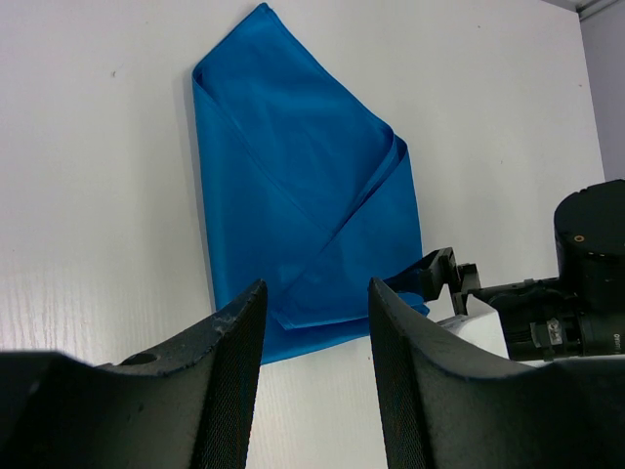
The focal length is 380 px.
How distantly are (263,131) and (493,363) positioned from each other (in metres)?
0.333

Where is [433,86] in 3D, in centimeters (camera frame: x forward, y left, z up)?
(48.3, -15.1, 19.5)

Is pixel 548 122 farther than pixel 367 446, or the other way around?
pixel 548 122

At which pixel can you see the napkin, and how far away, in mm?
(293, 185), 377 mm

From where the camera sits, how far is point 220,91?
1.139ft

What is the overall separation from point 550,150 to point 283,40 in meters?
0.457

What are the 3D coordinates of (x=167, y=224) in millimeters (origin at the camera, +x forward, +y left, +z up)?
(320, 125, 12)

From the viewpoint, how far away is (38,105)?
285mm

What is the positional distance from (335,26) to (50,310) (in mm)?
389

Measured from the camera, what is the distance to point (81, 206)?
11.47 inches

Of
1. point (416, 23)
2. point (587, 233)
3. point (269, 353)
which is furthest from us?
point (416, 23)

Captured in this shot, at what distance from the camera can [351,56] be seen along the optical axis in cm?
42.7

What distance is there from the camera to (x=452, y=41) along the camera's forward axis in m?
0.510

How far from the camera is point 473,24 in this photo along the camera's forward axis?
53.3cm

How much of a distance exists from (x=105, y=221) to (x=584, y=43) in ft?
2.864

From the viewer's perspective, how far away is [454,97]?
50.0cm

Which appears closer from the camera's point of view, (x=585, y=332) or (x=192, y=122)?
(x=585, y=332)

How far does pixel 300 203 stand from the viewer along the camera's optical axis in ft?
1.243
